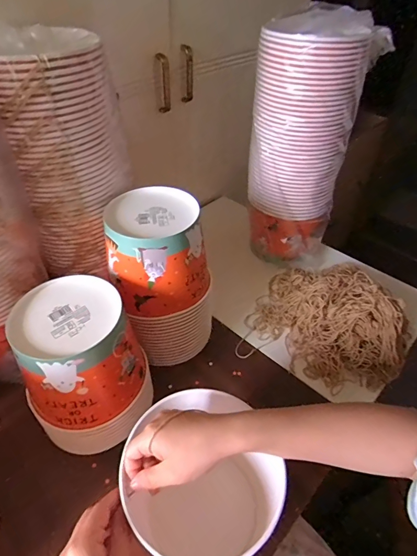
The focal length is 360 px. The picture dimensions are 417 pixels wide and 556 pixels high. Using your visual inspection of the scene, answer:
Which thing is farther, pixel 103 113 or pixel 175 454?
pixel 103 113

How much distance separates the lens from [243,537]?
1.487 feet

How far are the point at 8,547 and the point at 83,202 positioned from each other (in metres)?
0.432

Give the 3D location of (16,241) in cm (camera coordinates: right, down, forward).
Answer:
(-24.5, -4.7, 45.9)

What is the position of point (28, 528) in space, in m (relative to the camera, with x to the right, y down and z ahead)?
(-0.219, 0.304, 0.445)

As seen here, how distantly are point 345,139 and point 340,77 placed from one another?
0.117 m

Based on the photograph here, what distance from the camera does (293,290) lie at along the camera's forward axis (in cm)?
72.2

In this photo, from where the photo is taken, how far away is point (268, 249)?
778mm

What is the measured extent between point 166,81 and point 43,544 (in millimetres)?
743

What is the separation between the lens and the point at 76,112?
42.8 centimetres

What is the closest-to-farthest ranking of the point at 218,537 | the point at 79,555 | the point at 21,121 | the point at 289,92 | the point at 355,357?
the point at 79,555
the point at 21,121
the point at 218,537
the point at 289,92
the point at 355,357

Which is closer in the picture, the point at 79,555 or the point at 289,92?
the point at 79,555

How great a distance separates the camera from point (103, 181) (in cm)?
50.3

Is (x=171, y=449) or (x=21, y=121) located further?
(x=21, y=121)

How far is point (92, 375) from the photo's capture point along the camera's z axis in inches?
16.53

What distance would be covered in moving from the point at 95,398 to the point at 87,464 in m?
0.124

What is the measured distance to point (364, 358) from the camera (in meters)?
0.606

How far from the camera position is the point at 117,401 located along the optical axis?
1.535 ft

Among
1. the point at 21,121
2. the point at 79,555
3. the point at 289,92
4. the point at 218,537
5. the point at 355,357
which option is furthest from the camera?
the point at 355,357

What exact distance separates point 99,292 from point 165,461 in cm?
21.9

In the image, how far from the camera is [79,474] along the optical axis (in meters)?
0.488

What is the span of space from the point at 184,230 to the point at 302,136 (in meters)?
0.285

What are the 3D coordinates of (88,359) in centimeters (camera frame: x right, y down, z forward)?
(-13.4, 9.0, 40.4)
